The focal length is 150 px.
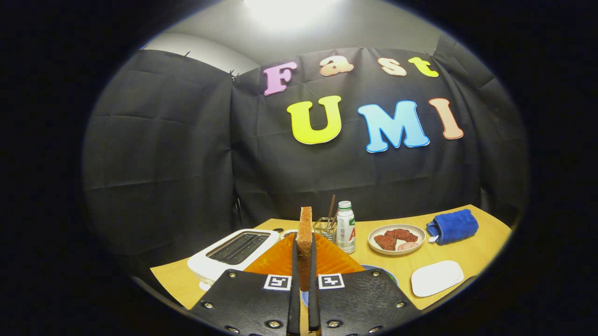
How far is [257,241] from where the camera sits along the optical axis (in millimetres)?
265

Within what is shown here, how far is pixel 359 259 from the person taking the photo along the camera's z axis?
35.4 centimetres

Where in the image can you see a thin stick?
(331, 205)

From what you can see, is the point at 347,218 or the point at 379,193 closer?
the point at 347,218

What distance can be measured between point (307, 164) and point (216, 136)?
60.2 cm

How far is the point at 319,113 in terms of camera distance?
75.6 cm

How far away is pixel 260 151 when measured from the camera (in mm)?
851

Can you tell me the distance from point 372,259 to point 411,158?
560mm

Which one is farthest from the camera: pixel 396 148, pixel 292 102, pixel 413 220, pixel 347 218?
pixel 292 102

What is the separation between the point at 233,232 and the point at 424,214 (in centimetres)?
114.6

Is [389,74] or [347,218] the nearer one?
[347,218]

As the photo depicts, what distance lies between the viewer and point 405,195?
0.61 meters

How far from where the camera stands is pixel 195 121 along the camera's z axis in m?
0.67

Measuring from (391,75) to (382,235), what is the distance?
3.237ft

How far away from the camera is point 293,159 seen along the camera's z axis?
789 mm

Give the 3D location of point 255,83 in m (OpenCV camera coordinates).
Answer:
(-0.354, -0.730, 0.893)

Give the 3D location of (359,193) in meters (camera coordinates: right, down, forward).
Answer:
(0.269, 0.134, 0.683)

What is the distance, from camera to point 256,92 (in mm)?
885
